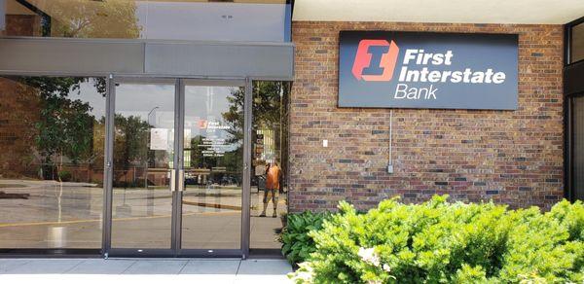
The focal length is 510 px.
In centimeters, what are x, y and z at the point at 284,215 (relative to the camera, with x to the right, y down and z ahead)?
(-11, 110, 763)

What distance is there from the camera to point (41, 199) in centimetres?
784

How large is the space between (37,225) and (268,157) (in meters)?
3.74

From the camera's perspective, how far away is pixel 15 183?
308 inches

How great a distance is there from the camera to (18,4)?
746cm

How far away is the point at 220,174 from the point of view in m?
7.32

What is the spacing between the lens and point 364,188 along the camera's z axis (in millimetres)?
7664

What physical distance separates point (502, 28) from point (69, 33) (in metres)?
6.46

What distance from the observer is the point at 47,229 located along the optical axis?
788 cm

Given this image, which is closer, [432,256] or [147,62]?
[432,256]

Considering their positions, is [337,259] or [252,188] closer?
[337,259]

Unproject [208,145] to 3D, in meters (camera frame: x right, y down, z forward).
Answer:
(-1.19, 0.05, 7.32)

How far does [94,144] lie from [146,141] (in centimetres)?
86

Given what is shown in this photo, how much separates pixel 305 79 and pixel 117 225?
344cm

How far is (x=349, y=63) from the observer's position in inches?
302

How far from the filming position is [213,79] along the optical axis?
288 inches

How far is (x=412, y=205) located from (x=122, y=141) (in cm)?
446

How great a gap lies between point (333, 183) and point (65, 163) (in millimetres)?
4056

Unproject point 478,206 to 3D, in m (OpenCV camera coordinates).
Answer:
(1.63, 0.57, 4.48)

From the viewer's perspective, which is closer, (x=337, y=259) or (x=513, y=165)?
(x=337, y=259)

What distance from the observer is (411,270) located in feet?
12.2
